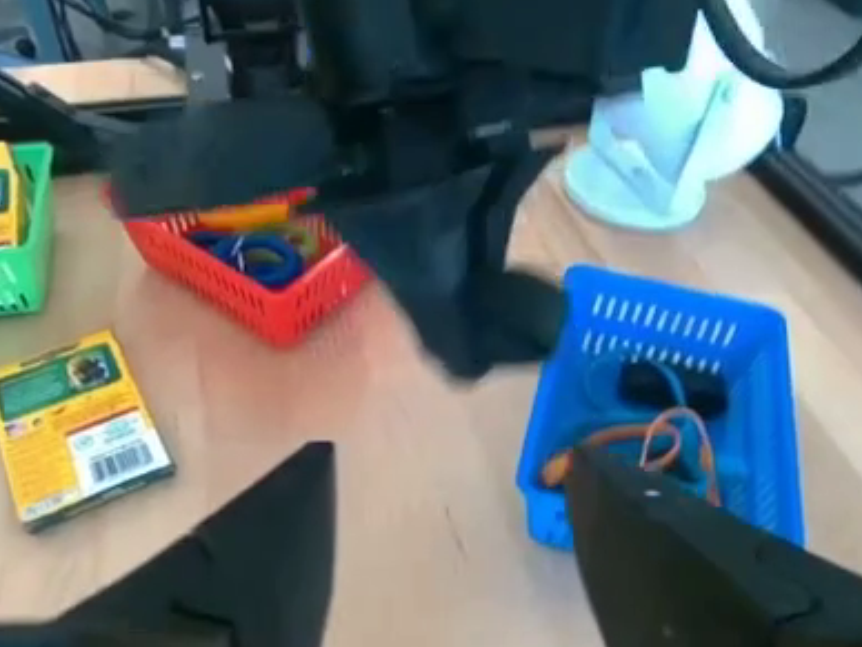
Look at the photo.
L/R of the box located at 76,434 w.r.t. gripper	Left
TCP lateral offset to the small blue plastic tray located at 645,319	Right 12.7 cm
the small blue plastic tray along-axis offset from fingertips	28.0 cm
